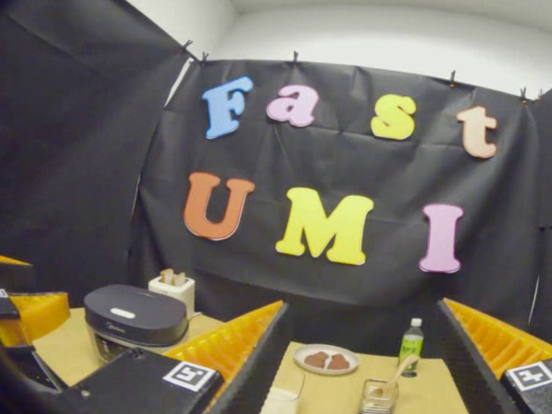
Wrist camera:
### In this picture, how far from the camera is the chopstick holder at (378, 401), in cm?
Approximately 42.9 cm.

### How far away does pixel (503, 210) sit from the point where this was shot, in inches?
Approximately 35.8 in.

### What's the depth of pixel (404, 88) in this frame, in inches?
Approximately 48.6 in.

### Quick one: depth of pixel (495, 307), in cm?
Approximately 81.1 cm.

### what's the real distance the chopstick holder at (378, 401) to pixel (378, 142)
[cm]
Approximately 112.5 cm.

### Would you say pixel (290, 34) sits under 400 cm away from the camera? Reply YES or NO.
YES.

